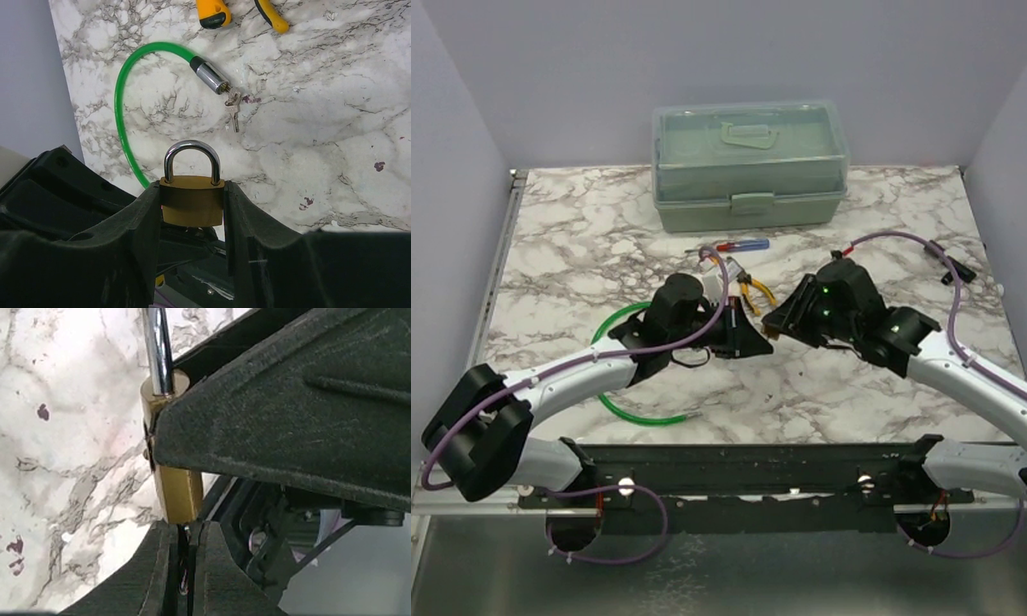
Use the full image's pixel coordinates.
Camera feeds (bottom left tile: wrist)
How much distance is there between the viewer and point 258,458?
0.349 ft

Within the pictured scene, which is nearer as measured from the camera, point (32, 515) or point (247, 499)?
point (32, 515)

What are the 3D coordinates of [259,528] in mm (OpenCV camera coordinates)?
(51, 62, 444)

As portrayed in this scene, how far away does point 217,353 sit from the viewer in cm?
13.8

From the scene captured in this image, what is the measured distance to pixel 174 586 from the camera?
0.11 meters

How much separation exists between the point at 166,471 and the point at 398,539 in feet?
2.49

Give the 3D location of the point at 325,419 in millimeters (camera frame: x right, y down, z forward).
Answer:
(27, -9, 105)

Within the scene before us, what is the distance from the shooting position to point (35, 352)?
280 mm

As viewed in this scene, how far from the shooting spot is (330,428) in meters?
0.10

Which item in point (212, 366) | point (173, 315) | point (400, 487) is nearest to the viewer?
point (400, 487)

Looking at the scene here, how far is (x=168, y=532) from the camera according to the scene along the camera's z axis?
126 mm

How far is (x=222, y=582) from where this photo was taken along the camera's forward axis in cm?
9.1

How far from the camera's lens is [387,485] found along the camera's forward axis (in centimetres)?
10.8

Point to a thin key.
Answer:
(180, 575)

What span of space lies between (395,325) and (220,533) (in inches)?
2.57

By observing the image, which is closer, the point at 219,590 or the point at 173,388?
the point at 219,590

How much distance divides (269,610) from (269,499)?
383 millimetres

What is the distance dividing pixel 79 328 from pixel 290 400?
0.24 m

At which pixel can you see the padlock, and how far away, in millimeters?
[178, 485], 114 millimeters
